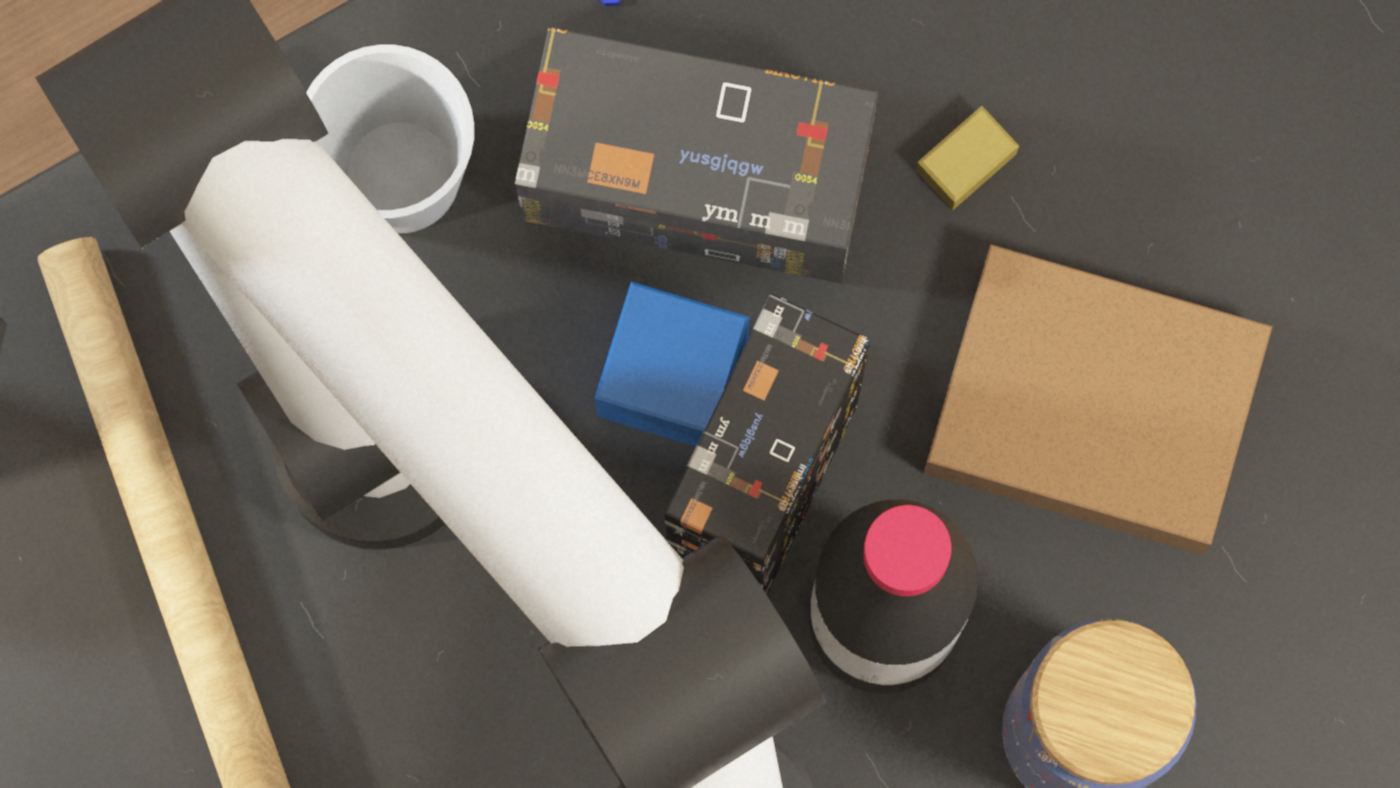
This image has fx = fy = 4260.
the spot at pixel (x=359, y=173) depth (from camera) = 175 cm
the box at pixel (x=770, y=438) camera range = 157 cm
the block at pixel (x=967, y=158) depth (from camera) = 173 cm
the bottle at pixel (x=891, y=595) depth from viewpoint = 151 cm
